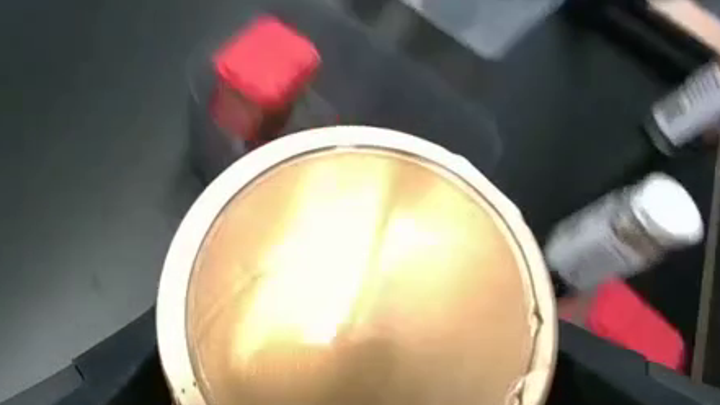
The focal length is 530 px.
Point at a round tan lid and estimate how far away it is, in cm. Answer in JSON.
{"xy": [358, 299], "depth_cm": 7.9}
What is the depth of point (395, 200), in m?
0.081
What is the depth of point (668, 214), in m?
0.361
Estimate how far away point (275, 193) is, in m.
0.082
